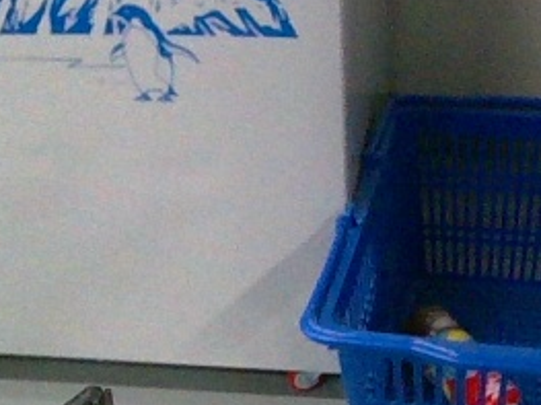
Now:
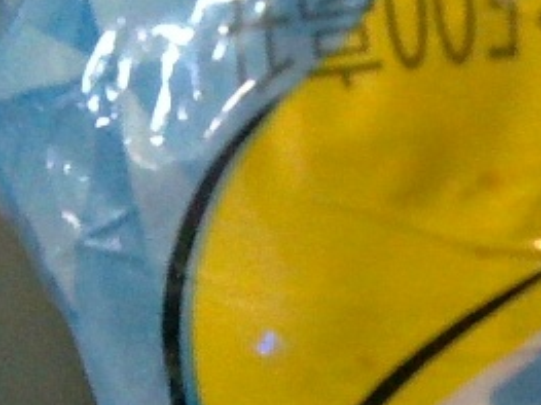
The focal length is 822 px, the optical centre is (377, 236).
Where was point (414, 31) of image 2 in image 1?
out of view
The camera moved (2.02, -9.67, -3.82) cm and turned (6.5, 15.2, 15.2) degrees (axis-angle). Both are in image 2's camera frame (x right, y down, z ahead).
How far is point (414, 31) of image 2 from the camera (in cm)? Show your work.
Match in image 1: out of view, so can't triangulate
Depth ≈ 6.2 cm
